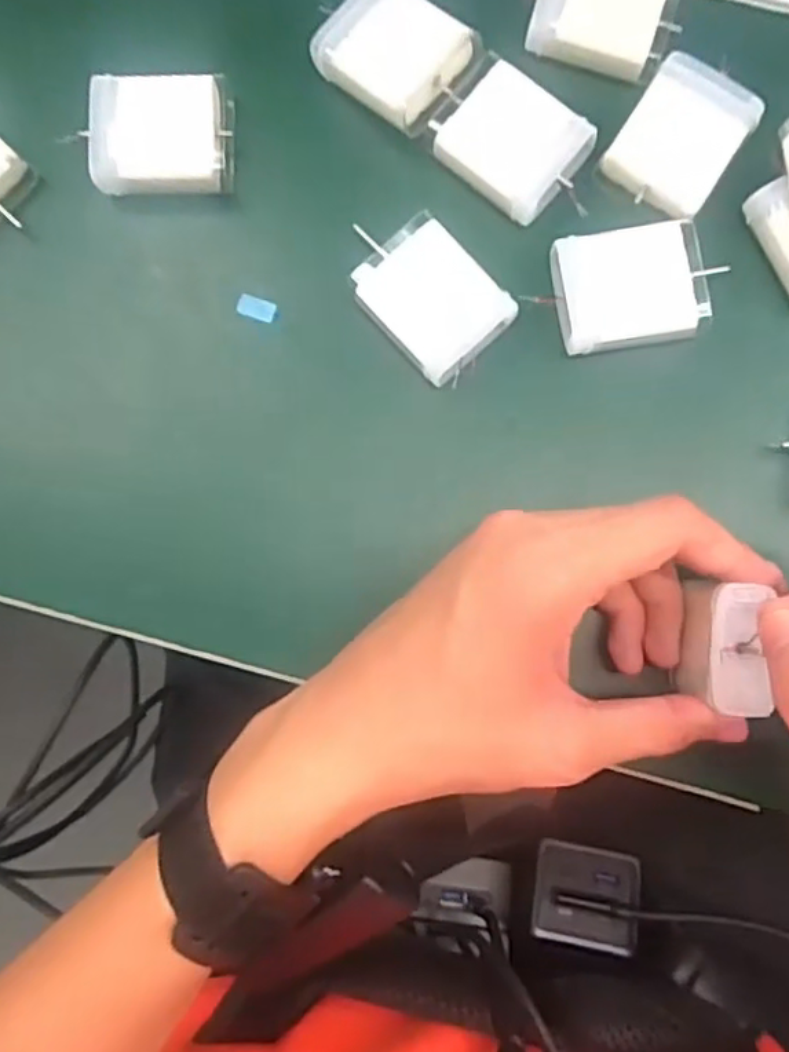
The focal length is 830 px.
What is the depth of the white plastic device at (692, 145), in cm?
30.5
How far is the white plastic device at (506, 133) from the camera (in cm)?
30.7
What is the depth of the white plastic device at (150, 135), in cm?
31.4
